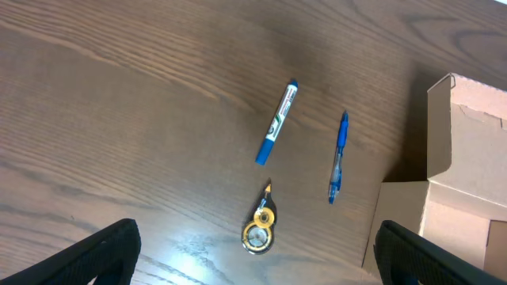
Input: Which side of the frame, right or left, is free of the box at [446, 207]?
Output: left
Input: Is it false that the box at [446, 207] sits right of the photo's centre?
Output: no
